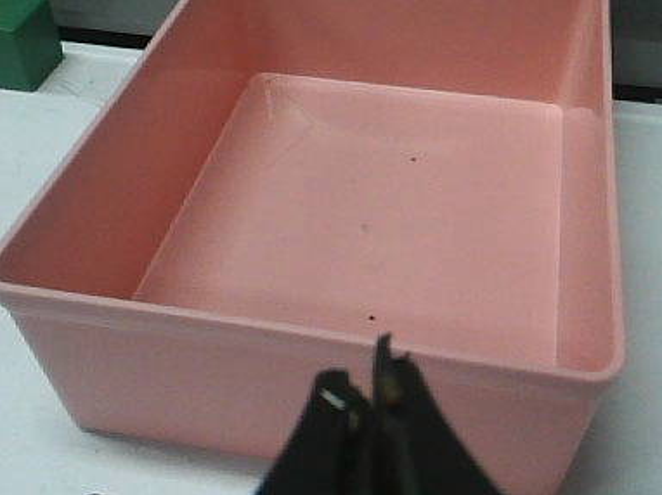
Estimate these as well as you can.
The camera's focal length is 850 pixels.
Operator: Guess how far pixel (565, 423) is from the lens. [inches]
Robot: 12.3 inches.
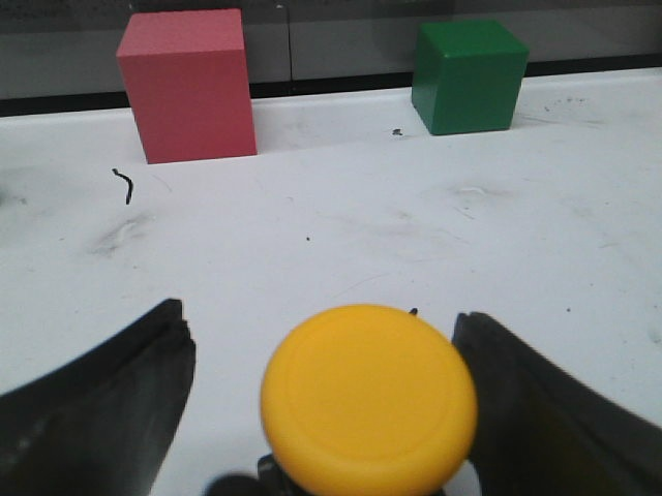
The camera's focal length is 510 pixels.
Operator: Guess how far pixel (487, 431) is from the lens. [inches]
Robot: 4.0 inches.
